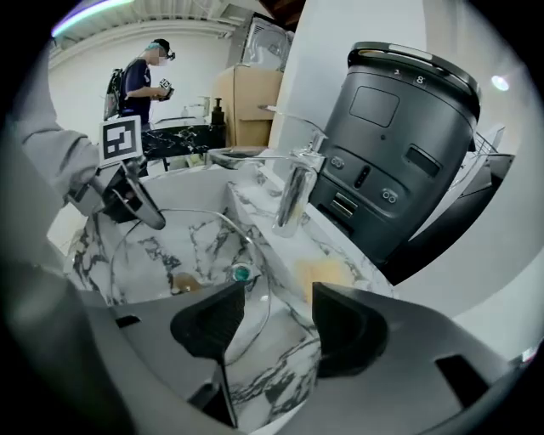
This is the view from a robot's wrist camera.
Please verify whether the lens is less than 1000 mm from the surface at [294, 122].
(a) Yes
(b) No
(a) Yes
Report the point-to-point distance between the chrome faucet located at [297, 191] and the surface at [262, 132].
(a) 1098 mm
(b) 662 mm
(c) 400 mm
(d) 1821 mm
(b) 662 mm
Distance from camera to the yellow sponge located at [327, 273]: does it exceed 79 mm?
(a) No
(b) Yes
(b) Yes
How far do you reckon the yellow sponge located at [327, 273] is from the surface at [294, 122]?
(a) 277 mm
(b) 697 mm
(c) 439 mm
(b) 697 mm
